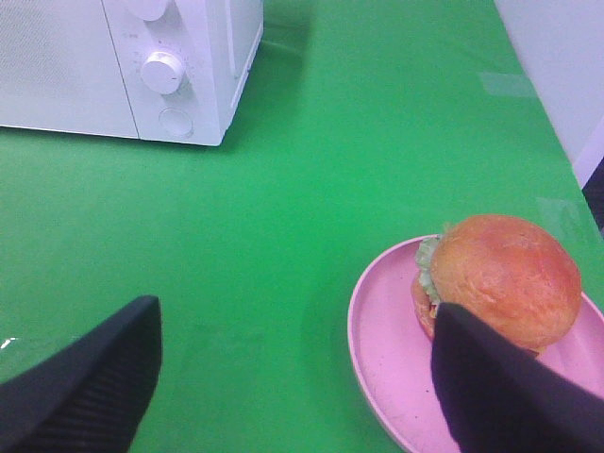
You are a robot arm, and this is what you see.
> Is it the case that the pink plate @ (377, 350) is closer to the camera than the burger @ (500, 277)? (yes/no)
no
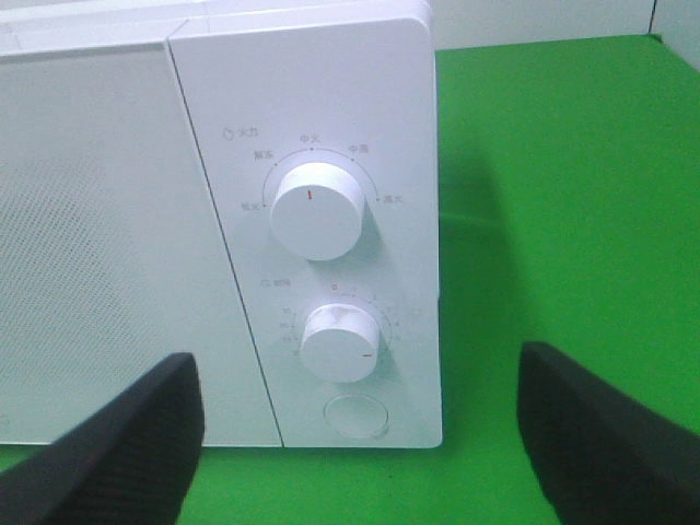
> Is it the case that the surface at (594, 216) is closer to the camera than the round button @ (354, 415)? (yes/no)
no
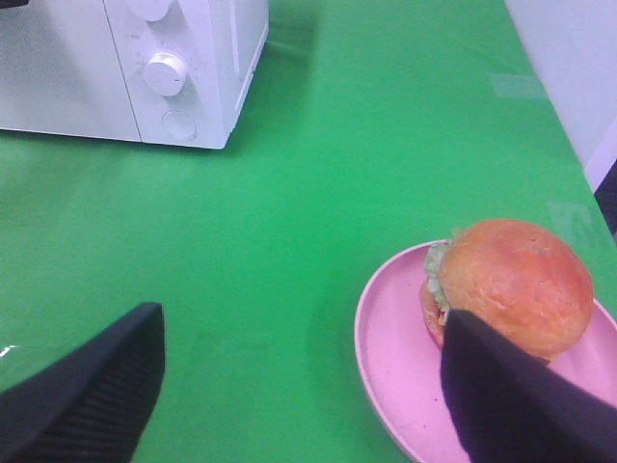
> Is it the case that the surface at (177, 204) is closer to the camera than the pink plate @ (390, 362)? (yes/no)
no
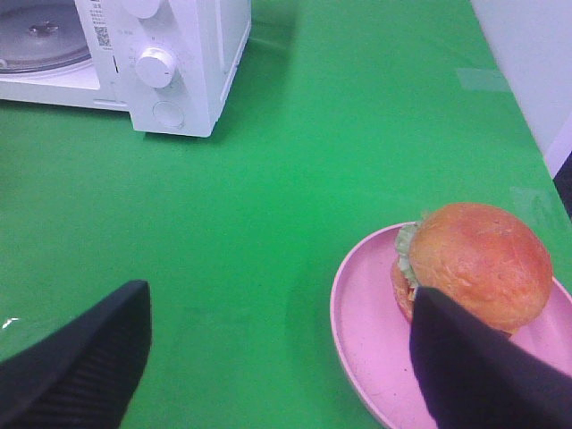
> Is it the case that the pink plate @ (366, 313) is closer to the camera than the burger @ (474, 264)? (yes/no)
no
